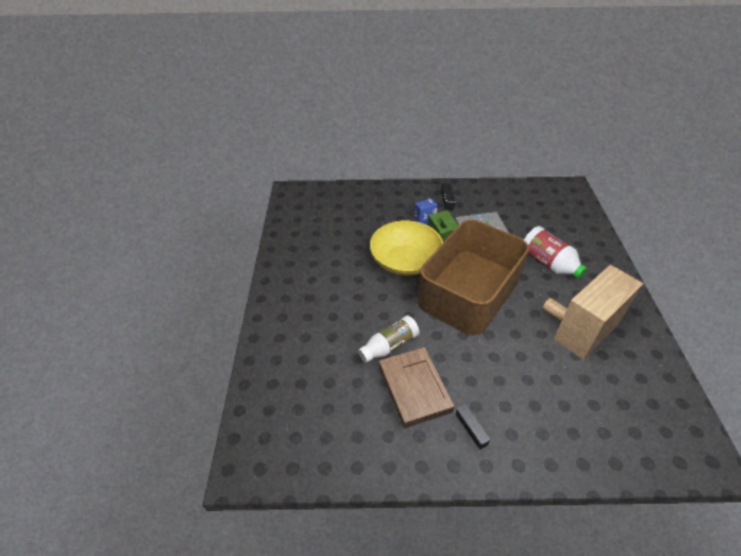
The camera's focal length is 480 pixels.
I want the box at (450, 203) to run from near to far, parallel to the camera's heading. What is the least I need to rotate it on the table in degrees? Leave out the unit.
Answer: 1
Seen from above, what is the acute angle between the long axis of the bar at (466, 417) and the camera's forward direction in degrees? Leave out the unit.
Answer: 26
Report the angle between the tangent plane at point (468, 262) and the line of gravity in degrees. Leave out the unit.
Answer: 90
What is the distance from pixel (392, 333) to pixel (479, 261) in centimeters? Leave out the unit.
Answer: 33
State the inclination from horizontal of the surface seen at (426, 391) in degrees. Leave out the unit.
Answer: 0
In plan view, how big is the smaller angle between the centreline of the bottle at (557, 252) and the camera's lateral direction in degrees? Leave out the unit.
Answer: 53
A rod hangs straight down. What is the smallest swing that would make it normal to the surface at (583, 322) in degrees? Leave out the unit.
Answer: 90
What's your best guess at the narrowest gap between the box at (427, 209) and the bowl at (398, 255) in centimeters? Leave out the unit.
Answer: 3
